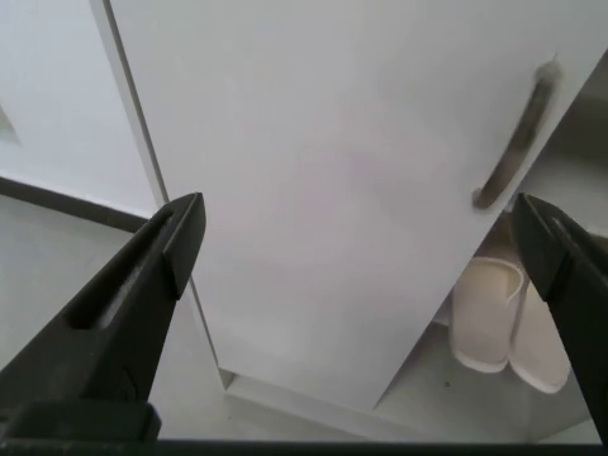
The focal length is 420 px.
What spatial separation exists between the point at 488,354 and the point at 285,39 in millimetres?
424

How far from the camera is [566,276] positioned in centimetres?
10.3

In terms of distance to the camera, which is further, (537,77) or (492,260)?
(492,260)

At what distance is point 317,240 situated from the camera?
366 millimetres

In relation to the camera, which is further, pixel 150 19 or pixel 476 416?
pixel 476 416

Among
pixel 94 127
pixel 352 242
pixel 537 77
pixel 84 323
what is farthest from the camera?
pixel 94 127

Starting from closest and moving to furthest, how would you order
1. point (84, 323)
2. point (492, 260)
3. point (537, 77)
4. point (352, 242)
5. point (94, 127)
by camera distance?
point (84, 323), point (537, 77), point (352, 242), point (492, 260), point (94, 127)

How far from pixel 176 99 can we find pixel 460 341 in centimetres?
41.1

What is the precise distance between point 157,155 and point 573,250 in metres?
0.307

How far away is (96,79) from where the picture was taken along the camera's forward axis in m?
0.706

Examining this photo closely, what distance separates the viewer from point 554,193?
360 mm

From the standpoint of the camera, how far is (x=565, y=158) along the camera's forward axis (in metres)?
0.392

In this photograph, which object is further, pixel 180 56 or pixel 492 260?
pixel 492 260

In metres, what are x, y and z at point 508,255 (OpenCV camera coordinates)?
(0.292, 0.039, 0.568)

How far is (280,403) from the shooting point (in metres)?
0.798

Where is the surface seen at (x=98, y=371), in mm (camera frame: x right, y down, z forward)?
(-37, 26, 77)

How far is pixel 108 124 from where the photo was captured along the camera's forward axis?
0.780m

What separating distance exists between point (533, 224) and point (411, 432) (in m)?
0.768

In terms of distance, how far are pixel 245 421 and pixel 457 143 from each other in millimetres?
716

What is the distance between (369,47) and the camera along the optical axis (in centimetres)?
22.4

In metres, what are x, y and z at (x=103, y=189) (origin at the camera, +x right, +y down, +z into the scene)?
(-0.442, -0.086, 0.933)

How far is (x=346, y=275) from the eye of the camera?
39.7cm

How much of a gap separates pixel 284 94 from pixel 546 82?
15.1 centimetres
